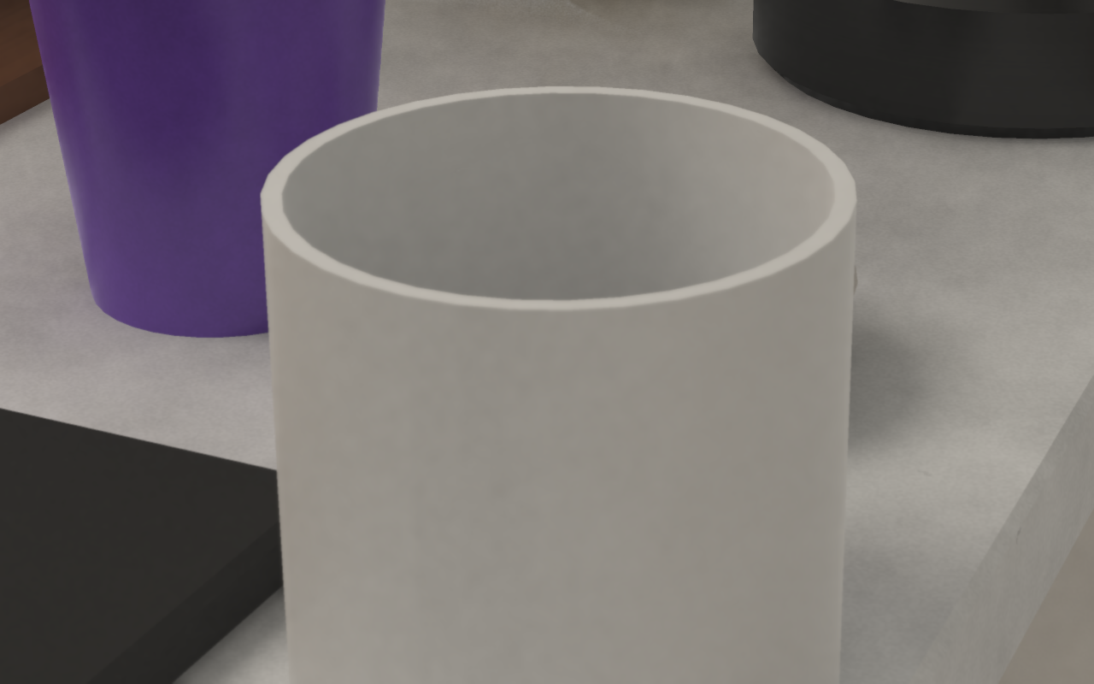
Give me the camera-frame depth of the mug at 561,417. around 37.4 centimetres
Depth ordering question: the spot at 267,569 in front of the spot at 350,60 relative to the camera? yes
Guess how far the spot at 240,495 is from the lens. around 46.7 centimetres
